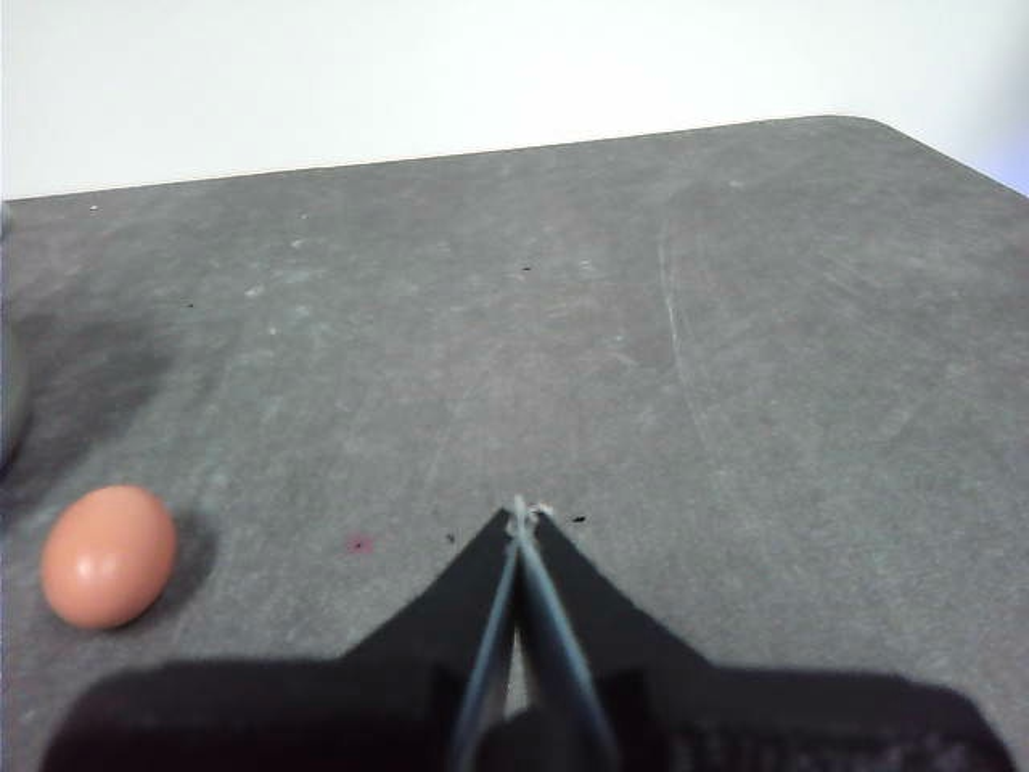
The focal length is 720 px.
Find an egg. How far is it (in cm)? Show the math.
Pixel: (110, 554)
Endpoints: (63, 512), (153, 602)
Span in the image = √((153 − 63)² + (602 − 512)²) = 127 px
Actual span ≈ 4.8 cm
Depth = focal length × actual span / span in the image = 720 × 4.8 / 127 = 27.2 cm
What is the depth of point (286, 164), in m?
0.702
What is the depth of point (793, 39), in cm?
68.7
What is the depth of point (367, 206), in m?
0.614
